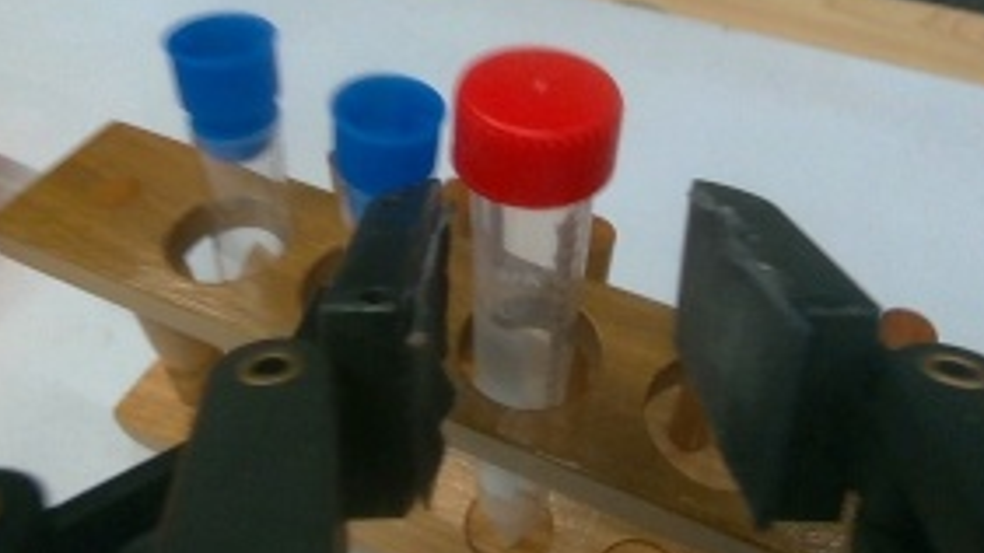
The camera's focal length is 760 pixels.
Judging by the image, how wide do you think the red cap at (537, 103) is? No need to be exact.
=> 0.02 m.
